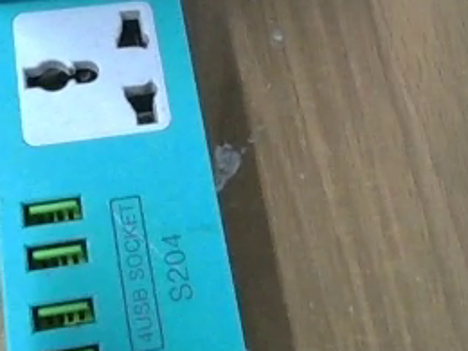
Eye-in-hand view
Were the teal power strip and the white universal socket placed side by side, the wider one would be the teal power strip.
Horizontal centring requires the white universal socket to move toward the right.
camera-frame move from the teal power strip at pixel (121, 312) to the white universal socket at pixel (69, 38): 1.5 cm to the left, 5.8 cm up and 2.3 cm forward
